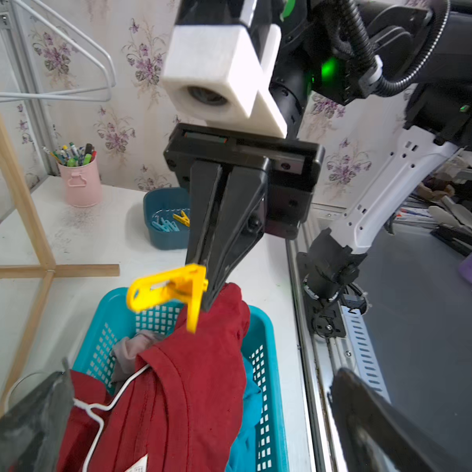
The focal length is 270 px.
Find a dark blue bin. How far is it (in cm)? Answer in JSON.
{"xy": [165, 202], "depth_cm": 69.8}
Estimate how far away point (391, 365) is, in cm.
47.8
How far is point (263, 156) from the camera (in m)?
0.164
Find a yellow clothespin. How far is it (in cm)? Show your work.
Pixel: (187, 281)
Edge pixels: (134, 281), (201, 300)
Size in the image = sqrt((201 - 134)^2 + (300 - 281)^2) = 70 px
True size: about 3.4 cm
Depth = focal length * true size / size in the image = 270 * 3.4 / 70 = 13.1 cm
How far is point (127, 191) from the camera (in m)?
0.779
